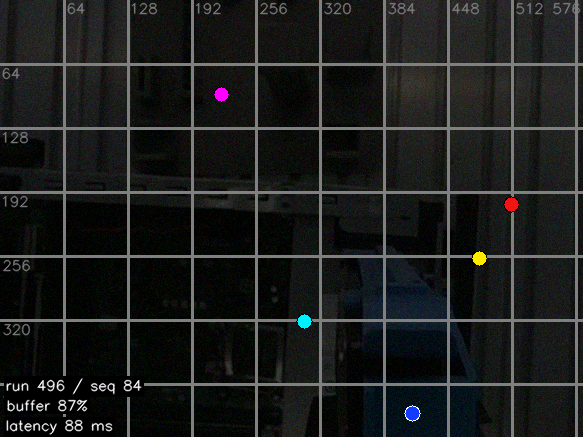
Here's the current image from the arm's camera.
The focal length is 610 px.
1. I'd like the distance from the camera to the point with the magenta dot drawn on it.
19.7 inches
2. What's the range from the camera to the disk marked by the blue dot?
4.4 inches
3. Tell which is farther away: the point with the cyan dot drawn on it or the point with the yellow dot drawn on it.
the point with the yellow dot drawn on it
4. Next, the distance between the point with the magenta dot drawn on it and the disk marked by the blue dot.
16.6 inches
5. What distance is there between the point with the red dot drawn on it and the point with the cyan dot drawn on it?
9.4 inches
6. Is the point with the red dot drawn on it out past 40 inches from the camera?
nope
